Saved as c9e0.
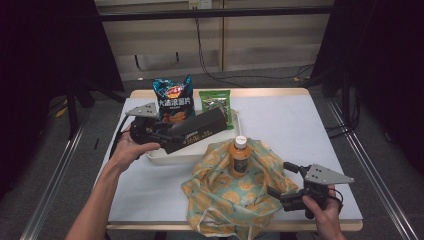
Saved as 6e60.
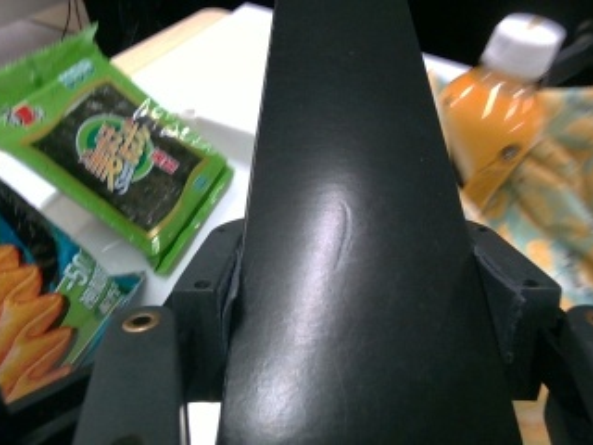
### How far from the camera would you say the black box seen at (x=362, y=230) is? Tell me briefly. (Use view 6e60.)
Somewhere near 8.6 centimetres.

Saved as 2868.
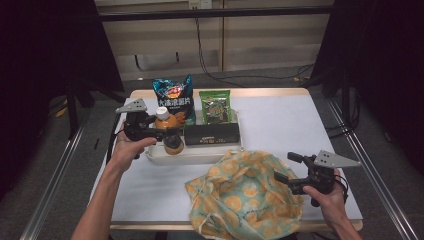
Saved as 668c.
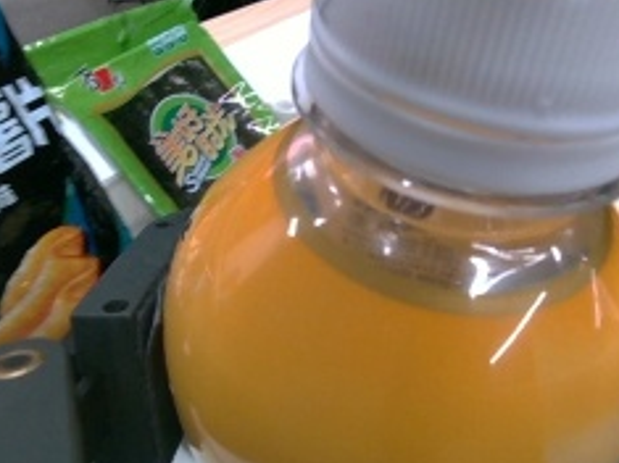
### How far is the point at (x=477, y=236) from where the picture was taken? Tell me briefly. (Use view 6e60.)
Close to 8.9 centimetres.

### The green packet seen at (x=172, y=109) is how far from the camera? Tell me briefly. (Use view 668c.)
31.0 centimetres from the camera.

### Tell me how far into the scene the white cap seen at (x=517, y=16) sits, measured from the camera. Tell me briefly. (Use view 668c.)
About 4.2 centimetres from the camera.

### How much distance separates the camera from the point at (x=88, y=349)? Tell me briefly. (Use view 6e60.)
It's 20.0 centimetres away.

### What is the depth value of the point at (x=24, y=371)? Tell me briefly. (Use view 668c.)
6.5 centimetres from the camera.

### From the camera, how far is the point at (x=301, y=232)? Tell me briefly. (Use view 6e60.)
I'd estimate 8.6 centimetres.

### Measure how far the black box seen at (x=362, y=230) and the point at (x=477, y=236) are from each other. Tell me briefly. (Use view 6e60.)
Straight line: 2.7 centimetres.

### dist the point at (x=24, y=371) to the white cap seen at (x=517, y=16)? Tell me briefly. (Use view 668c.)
Approximately 6.2 centimetres.

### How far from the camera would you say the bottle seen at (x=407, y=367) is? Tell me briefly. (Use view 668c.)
5.7 centimetres from the camera.

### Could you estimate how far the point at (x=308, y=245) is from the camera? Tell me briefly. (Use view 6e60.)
Its depth is about 8.4 centimetres.

